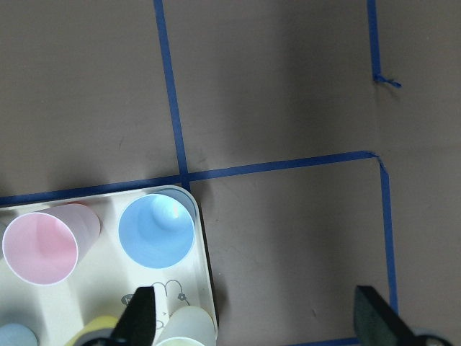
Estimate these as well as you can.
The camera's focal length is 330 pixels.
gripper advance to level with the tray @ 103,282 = 25.1 centimeters
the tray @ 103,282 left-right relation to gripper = left
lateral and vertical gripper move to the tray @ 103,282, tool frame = left: 17.8 centimeters / down: 10.9 centimeters
